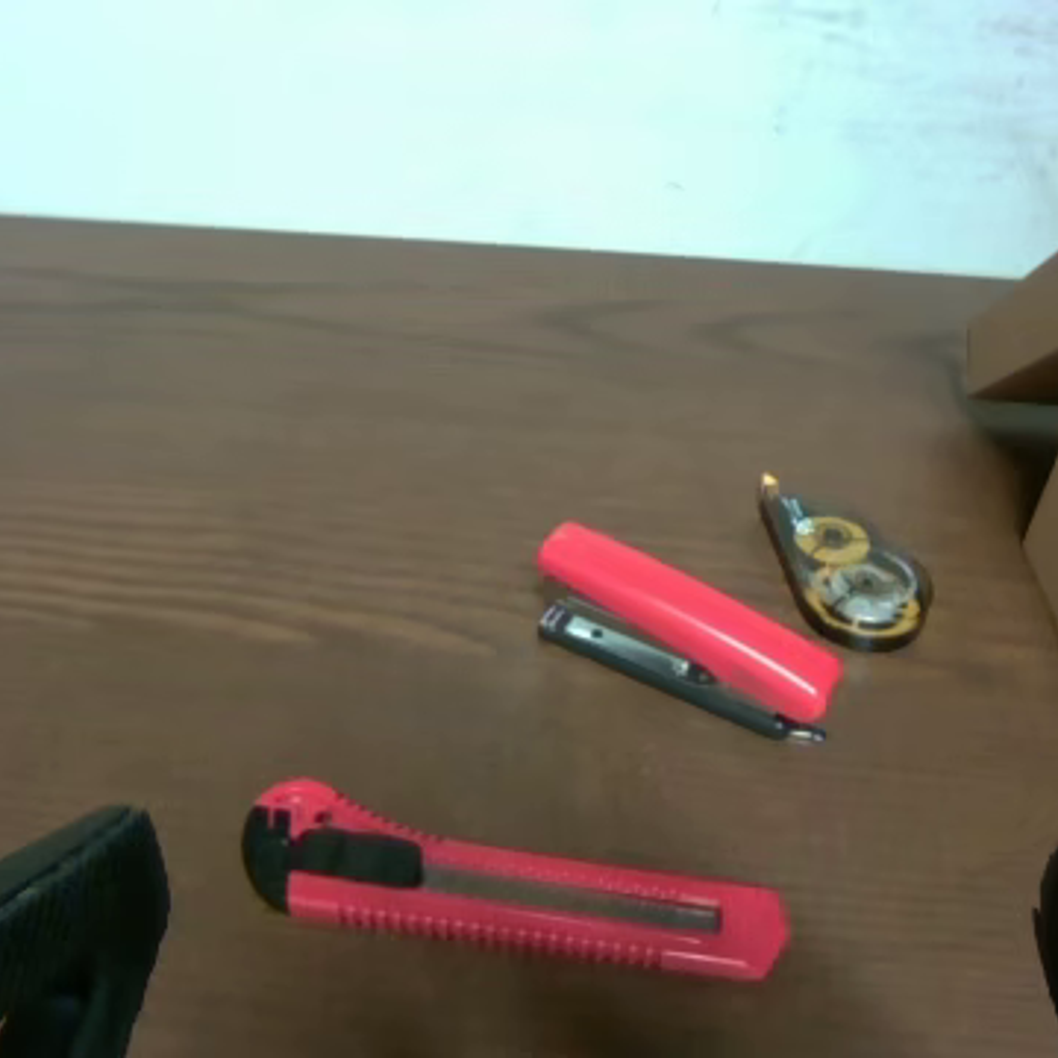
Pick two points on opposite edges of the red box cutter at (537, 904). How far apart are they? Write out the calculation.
Actual size ~ 14.0 cm
Opposite edges: (246, 834), (772, 961)
Size in the image = sqrt((772 - 246)**2 + (961 - 834)**2) = 541 px
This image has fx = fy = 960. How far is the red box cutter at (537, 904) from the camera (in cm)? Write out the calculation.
Depth = focal length * actual size / size in the image = 960 * 14.0 / 541 = 24.8 cm
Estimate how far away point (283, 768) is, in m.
0.285
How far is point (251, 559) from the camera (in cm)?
35.6
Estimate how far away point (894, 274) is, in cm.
59.4
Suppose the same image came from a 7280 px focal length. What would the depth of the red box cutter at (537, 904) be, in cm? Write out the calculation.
Depth = focal length * actual size / size in the image = 7280 * 14.0 / 541 = 188.4 cm
